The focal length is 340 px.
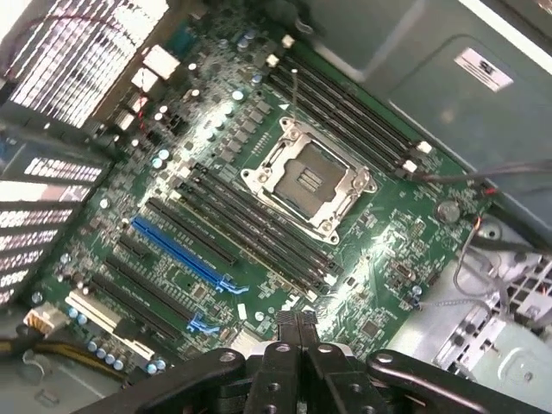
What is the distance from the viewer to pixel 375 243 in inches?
11.73

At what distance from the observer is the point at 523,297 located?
0.955 feet

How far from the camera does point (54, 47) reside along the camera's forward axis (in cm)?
18.2

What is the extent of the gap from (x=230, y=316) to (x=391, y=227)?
6.32 inches

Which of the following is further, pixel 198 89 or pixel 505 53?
pixel 198 89

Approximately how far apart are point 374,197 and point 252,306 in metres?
0.143

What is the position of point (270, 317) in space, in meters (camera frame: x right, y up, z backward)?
(-0.004, -0.093, -0.297)

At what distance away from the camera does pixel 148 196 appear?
0.956 feet

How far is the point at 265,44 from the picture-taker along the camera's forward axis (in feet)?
0.952

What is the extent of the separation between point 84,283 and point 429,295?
29.8 cm

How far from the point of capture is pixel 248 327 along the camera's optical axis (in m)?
0.297

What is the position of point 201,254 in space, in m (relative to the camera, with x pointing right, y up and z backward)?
(-0.064, -0.038, -0.293)

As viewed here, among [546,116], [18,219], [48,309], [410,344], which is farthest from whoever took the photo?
[410,344]

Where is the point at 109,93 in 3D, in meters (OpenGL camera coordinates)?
(-0.124, 0.088, -0.252)

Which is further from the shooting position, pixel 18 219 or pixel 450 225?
pixel 450 225

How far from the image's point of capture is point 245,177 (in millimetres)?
292

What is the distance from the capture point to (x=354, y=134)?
0.291 metres

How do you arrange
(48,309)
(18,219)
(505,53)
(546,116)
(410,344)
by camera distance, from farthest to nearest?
1. (410,344)
2. (48,309)
3. (18,219)
4. (546,116)
5. (505,53)

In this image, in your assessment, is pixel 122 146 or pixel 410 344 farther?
pixel 410 344

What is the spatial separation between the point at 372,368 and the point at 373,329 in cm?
22.0

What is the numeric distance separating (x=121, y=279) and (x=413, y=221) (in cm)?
26.0

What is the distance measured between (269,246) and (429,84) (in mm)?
171

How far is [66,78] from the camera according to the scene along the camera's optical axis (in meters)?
0.207
